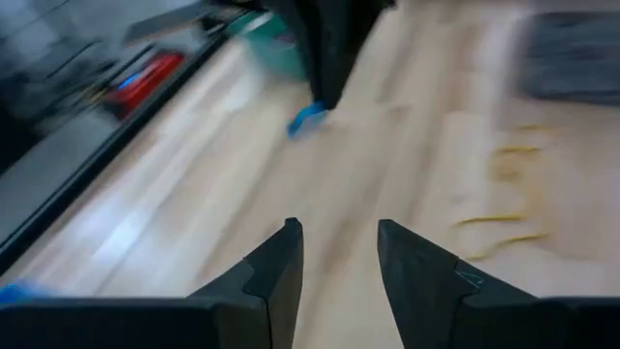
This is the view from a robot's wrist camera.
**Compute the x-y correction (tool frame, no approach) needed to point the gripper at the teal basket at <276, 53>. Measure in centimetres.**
Left by 6.0cm; up by 6.8cm.

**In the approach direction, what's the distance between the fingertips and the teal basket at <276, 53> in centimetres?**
35.5cm.

